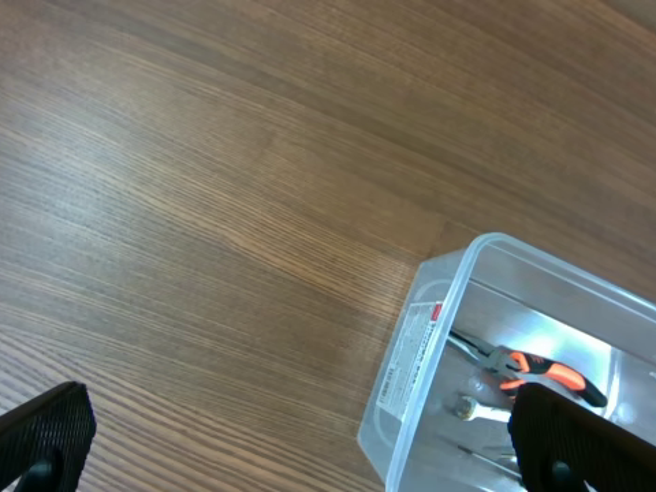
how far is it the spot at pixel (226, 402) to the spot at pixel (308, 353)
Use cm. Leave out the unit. 7.2
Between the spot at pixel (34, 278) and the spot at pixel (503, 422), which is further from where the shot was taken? spot at pixel (503, 422)
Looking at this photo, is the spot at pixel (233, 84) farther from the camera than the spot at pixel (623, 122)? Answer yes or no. no
